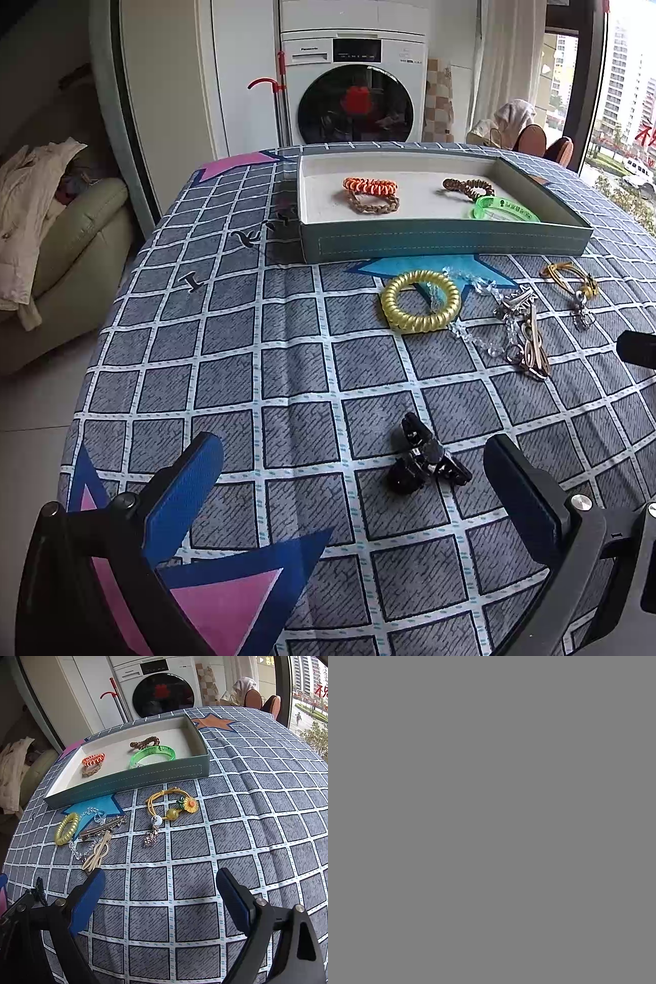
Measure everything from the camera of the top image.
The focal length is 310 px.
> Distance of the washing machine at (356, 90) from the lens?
roughly 100.4 centimeters
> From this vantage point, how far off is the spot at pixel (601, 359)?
roughly 15.9 centimeters
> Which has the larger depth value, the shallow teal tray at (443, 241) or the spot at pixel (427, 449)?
the shallow teal tray at (443, 241)
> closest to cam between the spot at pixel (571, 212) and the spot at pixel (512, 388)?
the spot at pixel (512, 388)
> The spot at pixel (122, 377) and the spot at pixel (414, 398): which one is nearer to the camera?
the spot at pixel (414, 398)
